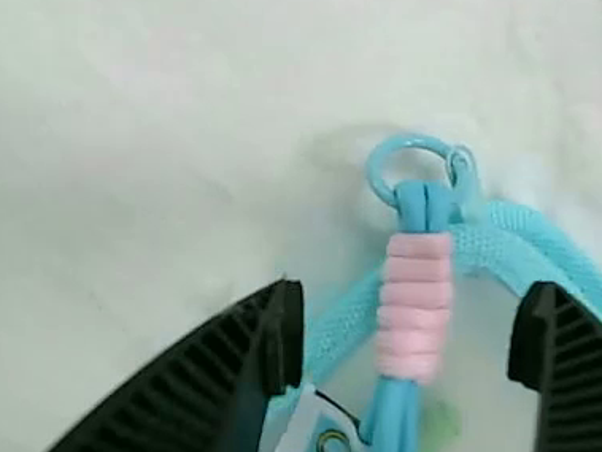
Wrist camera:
[request] Range to pixel (x=116, y=34)? [centimetres] Reply in plain English.
[reply] Maybe 18.1cm.
[request] Which object lies further away from the lens, pixel (x=11, y=395) or pixel (x=493, y=256)? Reply in plain English.
[reply] Pixel (x=11, y=395) is the farther one.
[request] What is the true 3D distance from pixel (x=372, y=286) to pixel (x=307, y=313)? [centimetres] Reply in plain English.
[reply] The distance is about 2.7cm.
